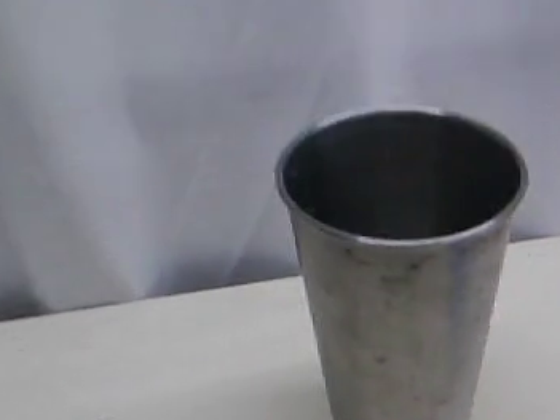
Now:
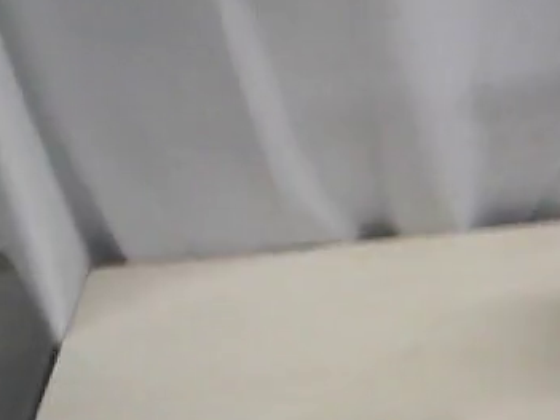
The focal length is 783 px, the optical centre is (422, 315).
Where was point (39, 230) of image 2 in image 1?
out of view
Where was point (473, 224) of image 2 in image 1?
[151, 293]
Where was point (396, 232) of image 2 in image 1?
[40, 310]
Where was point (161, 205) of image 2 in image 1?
out of view
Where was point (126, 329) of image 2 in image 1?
out of view
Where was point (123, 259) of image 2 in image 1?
out of view
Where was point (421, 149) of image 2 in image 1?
[65, 190]
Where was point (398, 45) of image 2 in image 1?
[1, 36]
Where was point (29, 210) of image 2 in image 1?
out of view
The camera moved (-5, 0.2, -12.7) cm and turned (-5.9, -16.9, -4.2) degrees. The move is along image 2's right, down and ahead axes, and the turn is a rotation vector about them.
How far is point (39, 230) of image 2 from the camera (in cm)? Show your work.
Same point in image 1: out of view, so can't triangulate
Depth by eye: about 51.5 cm
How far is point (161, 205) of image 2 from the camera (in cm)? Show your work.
Same point in image 1: out of view, so can't triangulate
Depth by eye: about 57.1 cm
